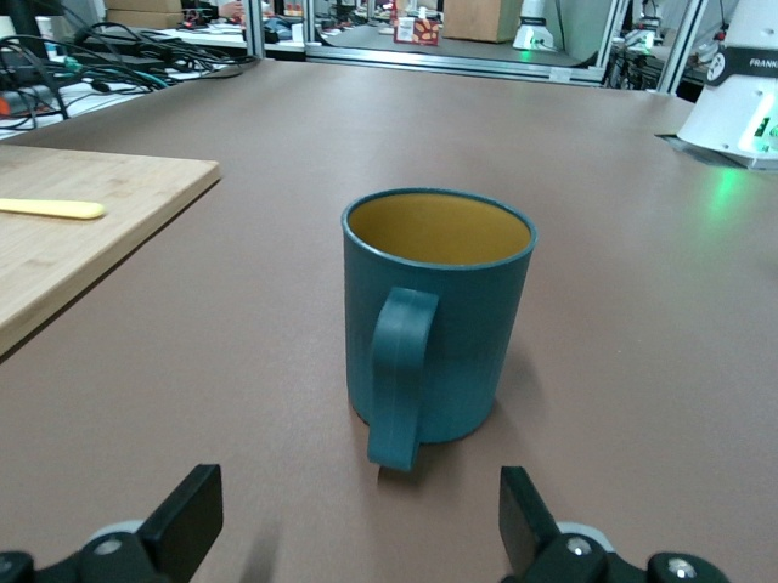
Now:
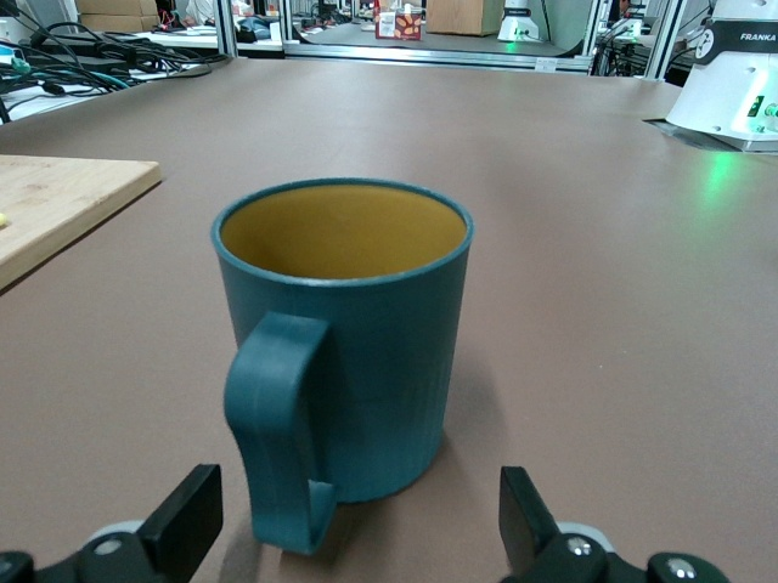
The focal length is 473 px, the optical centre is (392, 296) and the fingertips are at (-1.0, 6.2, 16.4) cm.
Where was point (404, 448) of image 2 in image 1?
[472, 401]
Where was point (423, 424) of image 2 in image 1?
[488, 383]
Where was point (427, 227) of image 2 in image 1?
[493, 230]
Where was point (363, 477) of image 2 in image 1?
[439, 422]
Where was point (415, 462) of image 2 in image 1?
[477, 414]
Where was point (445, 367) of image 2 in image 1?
[506, 341]
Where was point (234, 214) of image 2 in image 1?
[353, 211]
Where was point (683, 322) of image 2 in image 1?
[690, 318]
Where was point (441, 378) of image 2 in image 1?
[503, 348]
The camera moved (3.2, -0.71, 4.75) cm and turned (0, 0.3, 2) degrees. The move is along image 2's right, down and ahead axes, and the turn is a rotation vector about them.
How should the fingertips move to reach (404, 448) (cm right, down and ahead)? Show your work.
Same point in image 1: (472, 401)
Lens distortion: small
Corrected for the turn = (472, 401) rotated by (0, -0.3, -2) degrees = (473, 398)
Parallax in x = 473 - 404 = 69 px
Pixels from centre = 473 - 392 = 81 px
Depth = (focal length * move right - pixels from centre * move ahead) / parallax = (473 * 3.2 - 81 * 4.75) / 69 = (1513.6 - 384.75) / 69 = 1128.85 / 69 = 16.4 cm
Right of the camera = (x - centre x) * depth / focal length = (404 - 392) * 16.4 / 473 = 0.4 cm
Down from the camera = (y - centre y) * depth / focal length = (448 - 296) * 16.4 / 473 = 5.3 cm
Offset = (right, down, depth) - fingertips = (0.4, 5.3, 16.4) - (-1.0, 6.2, 16.4) = (1.4, -0.9, 0.0) cm
Between the fingers? yes
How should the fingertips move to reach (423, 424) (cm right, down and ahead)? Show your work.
Same point in image 1: (488, 383)
Lens distortion: small
Corrected for the turn = (488, 383) rotated by (0, -0.3, -2) degrees = (488, 380)
Parallax in x = 488 - 423 = 65 px
Pixels from centre = 488 - 392 = 96 px
Depth = (focal length * move right - pixels from centre * move ahead) / parallax = (473 * 3.2 - 96 * 4.75) / 65 = (1513.6 - 456) / 65 = 1057.6 / 65 = 16.3 cm
Right of the camera = (x - centre x) * depth / focal length = (423 - 392) * 16.3 / 473 = 1.1 cm
Down from the camera = (y - centre y) * depth / focal length = (424 - 296) * 16.3 / 473 = 4.4 cm
Offset = (right, down, depth) - fingertips = (1.1, 4.4, 16.3) - (-1.0, 6.2, 16.4) = (2.1, -1.8, -0.1) cm
Between the fingers? maybe
